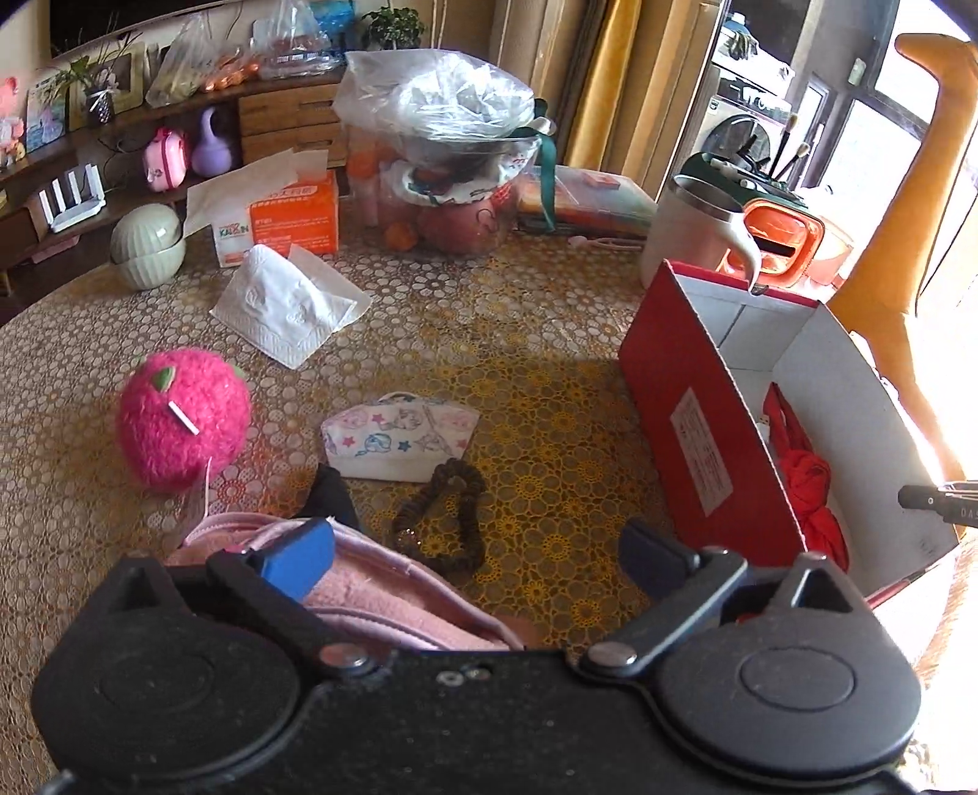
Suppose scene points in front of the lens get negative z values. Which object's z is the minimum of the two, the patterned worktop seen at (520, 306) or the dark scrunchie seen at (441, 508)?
the patterned worktop
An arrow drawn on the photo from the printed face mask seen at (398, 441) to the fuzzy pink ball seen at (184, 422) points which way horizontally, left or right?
left
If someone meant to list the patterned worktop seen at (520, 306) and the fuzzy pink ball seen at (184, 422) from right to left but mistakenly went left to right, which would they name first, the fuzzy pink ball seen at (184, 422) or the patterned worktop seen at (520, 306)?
the fuzzy pink ball
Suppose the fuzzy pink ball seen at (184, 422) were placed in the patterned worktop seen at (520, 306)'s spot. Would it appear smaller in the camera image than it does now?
yes
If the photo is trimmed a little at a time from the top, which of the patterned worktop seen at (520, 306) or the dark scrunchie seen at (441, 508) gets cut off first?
the patterned worktop
